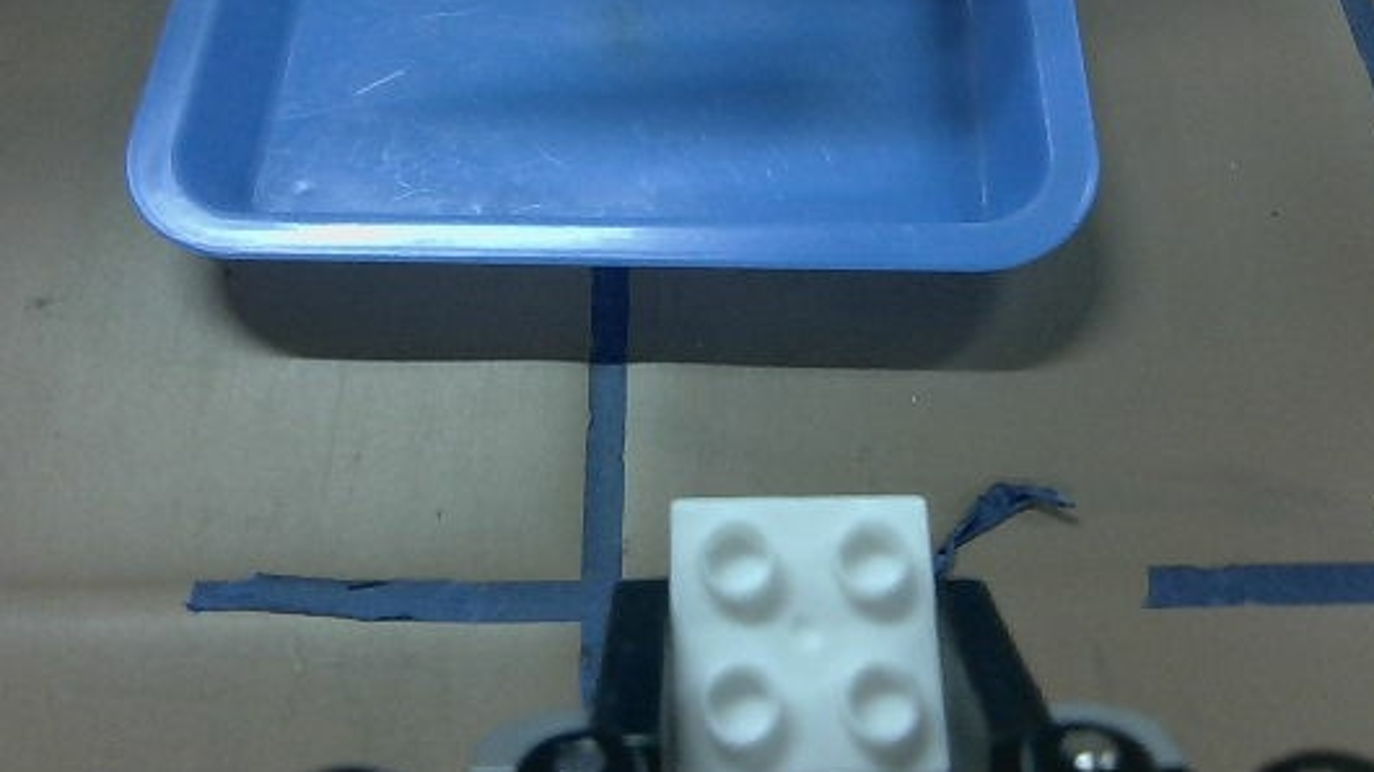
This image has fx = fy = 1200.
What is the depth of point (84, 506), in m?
0.31
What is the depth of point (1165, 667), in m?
0.29
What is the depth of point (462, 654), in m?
0.29
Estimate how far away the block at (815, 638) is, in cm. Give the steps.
Physical span ≈ 3.1 cm
Edge pixels: (672, 638), (937, 638)
Span in the image = 937 − 672 = 265 px
Distance = focal length × physical span ÷ span in the image = 1200 × 3.1 ÷ 265 = 14.0 cm
